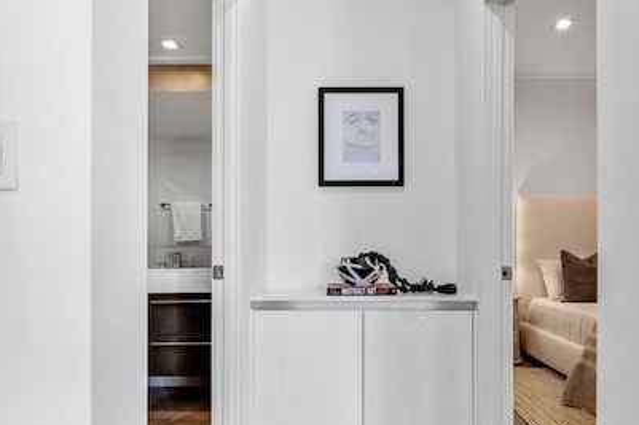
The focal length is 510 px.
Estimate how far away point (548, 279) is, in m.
4.609
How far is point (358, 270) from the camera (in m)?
2.516
